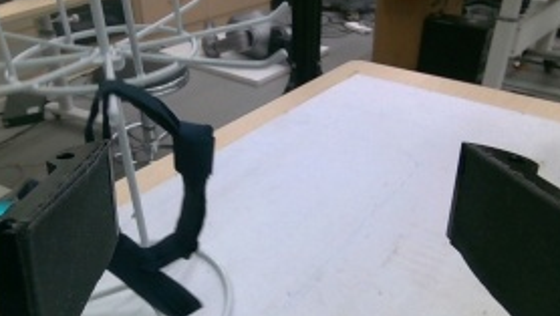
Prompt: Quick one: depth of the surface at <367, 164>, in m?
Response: It's 0.512 m away.

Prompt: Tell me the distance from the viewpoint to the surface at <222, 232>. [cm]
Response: It's roughly 41.0 cm from the lens.

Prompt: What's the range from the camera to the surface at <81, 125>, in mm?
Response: 1958 mm or so.

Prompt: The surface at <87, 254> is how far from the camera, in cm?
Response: About 8.0 cm.

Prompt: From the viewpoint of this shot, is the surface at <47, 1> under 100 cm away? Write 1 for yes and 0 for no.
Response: 0

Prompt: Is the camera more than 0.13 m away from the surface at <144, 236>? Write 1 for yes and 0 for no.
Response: 1

